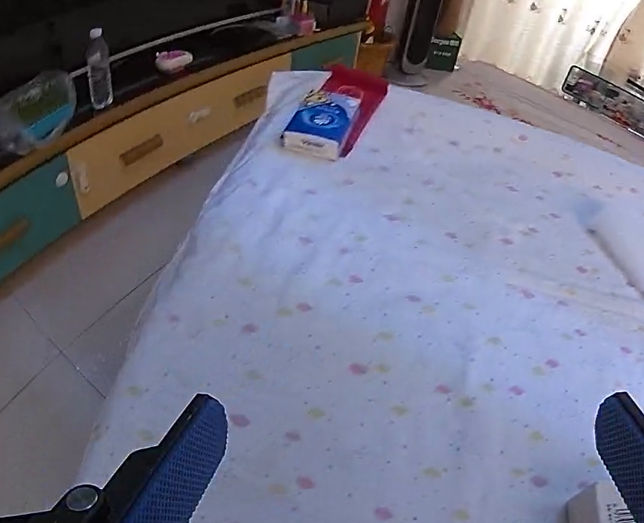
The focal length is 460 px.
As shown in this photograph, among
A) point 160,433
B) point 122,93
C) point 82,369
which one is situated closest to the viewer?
point 160,433

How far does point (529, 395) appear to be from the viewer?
0.257m

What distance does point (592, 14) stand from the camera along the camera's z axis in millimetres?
2128

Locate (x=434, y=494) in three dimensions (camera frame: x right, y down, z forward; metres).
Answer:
(0.054, 0.120, 0.212)

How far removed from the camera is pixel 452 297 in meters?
0.310

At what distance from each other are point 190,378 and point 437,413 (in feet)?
0.465

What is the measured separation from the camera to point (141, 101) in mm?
1245

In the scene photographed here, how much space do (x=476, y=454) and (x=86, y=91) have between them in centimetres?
138.0

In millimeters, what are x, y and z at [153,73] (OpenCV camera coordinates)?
(-565, -598, 1345)

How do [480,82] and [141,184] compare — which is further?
[480,82]

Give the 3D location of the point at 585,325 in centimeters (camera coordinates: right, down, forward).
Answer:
(19.4, 4.7, 30.1)

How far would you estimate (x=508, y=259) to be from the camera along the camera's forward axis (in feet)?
1.133

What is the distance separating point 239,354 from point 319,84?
1.108 ft

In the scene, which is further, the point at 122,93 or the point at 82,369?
the point at 122,93

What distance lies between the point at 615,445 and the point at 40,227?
1.343m

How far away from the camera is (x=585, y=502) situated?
18.7 centimetres

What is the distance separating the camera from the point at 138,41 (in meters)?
1.413

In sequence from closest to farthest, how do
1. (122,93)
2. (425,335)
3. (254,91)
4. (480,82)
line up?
(425,335) → (122,93) → (254,91) → (480,82)

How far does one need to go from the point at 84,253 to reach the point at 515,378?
1.305 m

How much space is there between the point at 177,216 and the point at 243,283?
1182 mm

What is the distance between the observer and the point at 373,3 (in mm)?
2079

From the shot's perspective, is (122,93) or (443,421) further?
(122,93)

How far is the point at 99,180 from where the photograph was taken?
1238mm
